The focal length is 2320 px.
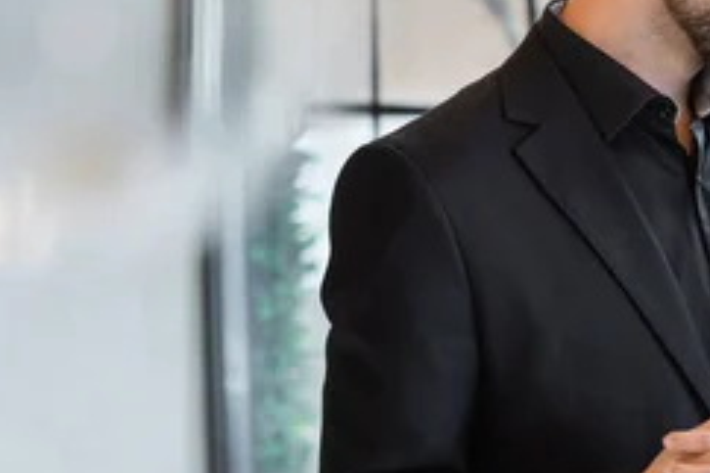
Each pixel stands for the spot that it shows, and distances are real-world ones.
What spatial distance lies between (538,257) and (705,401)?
0.68ft

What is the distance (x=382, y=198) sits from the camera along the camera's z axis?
7.15 ft

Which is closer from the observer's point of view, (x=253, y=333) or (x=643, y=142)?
(x=643, y=142)

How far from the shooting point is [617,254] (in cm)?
219

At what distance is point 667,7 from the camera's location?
7.48ft

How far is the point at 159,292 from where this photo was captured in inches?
186

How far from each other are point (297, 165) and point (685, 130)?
2.43 metres

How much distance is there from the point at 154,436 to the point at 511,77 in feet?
8.43

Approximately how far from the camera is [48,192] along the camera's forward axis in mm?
4436

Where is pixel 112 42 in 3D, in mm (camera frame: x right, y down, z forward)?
(-472, -379, 4582)

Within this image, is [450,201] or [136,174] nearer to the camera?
[450,201]

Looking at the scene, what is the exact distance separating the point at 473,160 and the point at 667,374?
27 centimetres

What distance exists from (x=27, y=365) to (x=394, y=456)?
238 cm

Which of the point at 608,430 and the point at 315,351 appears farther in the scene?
the point at 315,351

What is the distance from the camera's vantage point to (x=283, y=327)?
4789 millimetres

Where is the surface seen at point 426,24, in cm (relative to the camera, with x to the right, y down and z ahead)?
(14, -41, 451)

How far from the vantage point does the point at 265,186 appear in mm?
4734

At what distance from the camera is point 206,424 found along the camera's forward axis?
4.82m

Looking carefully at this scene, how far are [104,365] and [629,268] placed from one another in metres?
2.54

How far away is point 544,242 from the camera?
7.16 feet

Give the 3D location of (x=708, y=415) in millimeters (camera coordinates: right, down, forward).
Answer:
(332, 169, 2174)
